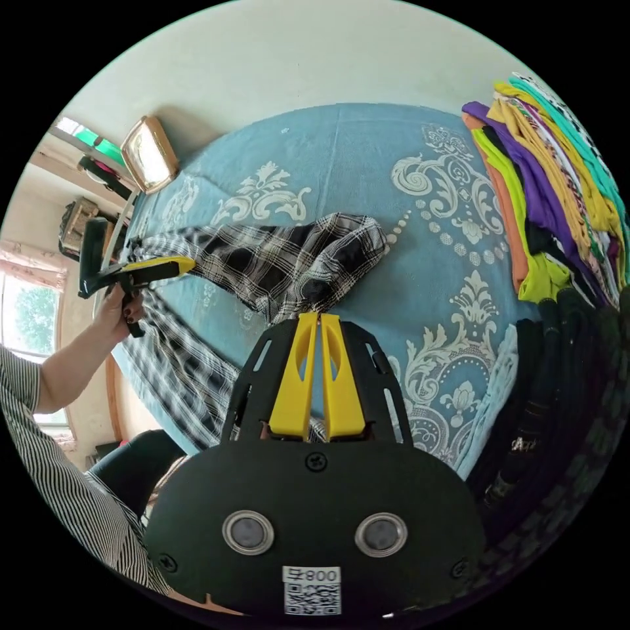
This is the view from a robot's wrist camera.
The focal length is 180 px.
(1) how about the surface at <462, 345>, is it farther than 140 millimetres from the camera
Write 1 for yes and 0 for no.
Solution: 1
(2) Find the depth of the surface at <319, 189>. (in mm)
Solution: 263 millimetres
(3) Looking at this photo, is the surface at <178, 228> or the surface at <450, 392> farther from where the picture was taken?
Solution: the surface at <178, 228>
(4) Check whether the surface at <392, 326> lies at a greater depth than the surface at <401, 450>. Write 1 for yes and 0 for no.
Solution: 1
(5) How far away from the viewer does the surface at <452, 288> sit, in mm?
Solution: 192 millimetres
